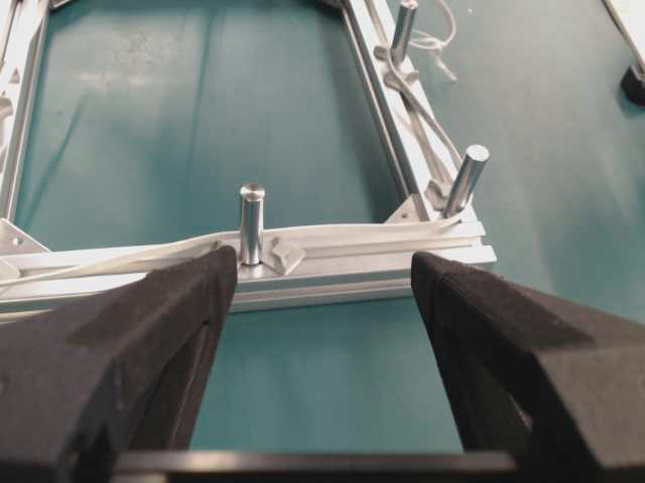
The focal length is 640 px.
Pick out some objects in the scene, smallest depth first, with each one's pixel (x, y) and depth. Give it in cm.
1. silver metal peg: [252, 195], 30.9 cm
2. silver metal peg: [476, 158], 34.2 cm
3. silver aluminum frame: [342, 263], 35.7 cm
4. silver metal peg: [403, 18], 44.2 cm
5. white cable: [405, 89], 45.9 cm
6. black plastic part: [633, 83], 52.9 cm
7. white cable: [426, 41], 55.6 cm

